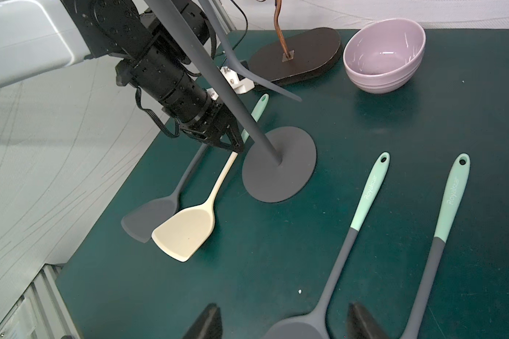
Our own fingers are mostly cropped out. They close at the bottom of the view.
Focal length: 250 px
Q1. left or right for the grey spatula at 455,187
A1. My answer: right.

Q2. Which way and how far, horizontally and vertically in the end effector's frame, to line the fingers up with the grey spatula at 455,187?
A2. The gripper should go 21.3 cm to the right and 5.7 cm down.

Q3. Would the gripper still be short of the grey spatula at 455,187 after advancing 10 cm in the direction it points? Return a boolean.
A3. true

